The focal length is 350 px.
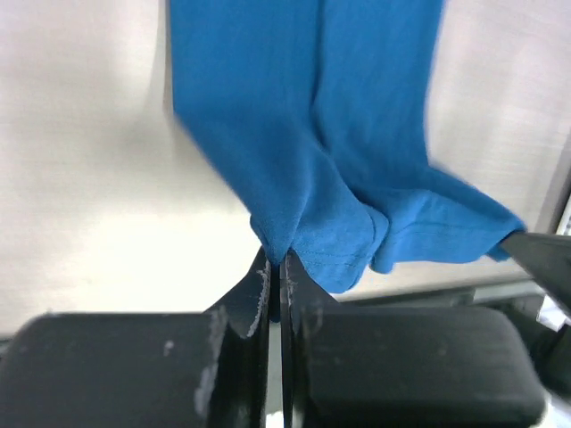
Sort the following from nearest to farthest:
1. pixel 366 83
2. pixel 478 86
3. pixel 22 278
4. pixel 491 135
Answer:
pixel 22 278, pixel 366 83, pixel 478 86, pixel 491 135

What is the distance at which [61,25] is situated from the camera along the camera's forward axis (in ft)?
0.622

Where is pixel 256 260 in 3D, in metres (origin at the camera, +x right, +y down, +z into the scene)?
(-0.011, 0.017, 0.131)

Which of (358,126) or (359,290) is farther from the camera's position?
(359,290)

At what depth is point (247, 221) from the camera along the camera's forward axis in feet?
0.895

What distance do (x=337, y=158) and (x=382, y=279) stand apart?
0.500ft

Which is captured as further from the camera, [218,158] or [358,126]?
[358,126]

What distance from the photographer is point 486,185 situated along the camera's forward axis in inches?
15.18

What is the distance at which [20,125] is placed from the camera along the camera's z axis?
19.5 cm

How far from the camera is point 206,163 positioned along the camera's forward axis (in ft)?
0.806

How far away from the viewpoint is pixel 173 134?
0.757 ft

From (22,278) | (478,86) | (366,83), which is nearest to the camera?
(22,278)

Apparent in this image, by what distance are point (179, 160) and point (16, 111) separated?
9.2cm

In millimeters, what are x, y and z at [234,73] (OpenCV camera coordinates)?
(-35, -94, 231)

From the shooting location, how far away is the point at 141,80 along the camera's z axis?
0.701 feet

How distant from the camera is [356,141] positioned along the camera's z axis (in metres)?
0.278

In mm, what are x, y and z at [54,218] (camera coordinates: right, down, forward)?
(-143, 1, 214)

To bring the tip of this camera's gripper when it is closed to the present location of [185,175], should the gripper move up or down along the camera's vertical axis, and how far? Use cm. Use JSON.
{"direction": "up", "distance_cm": 4.6}

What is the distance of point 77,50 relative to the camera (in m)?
0.196

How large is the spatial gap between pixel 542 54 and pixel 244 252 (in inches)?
14.69

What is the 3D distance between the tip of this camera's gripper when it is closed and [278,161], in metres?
0.098

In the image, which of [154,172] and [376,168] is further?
[376,168]

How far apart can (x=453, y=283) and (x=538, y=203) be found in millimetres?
159

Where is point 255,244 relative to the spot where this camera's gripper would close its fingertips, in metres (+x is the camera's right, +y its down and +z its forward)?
(-0.021, 0.005, 0.133)

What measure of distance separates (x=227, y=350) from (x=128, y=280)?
232 mm

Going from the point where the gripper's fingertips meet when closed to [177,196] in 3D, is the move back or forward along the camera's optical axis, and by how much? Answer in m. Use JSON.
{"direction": "forward", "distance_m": 0.095}

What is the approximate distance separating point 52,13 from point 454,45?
30.6 cm
